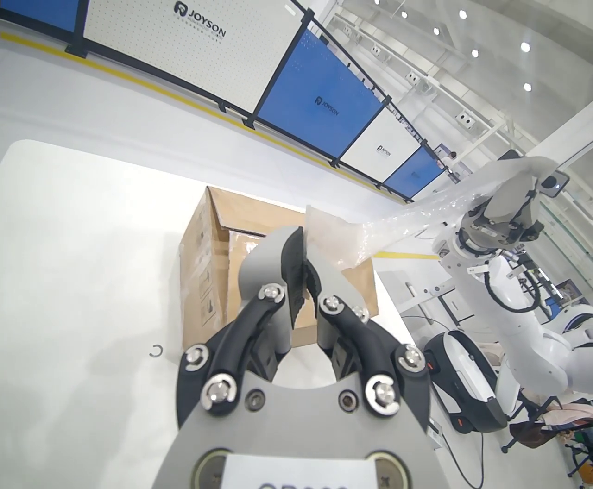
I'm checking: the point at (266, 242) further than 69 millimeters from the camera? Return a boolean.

True

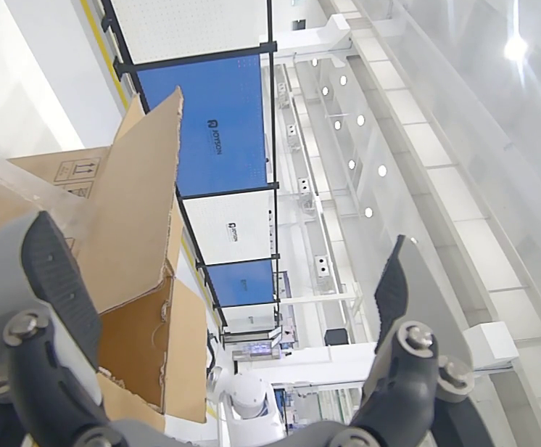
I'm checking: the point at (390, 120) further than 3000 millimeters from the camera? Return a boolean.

True

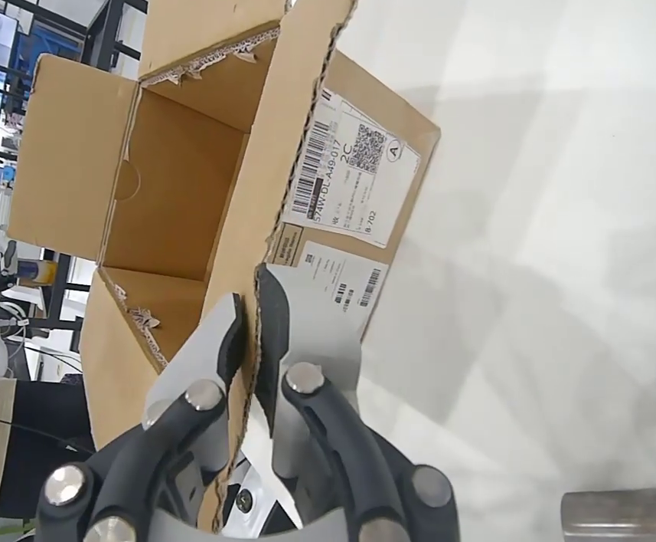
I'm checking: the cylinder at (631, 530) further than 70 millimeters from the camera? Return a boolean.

True

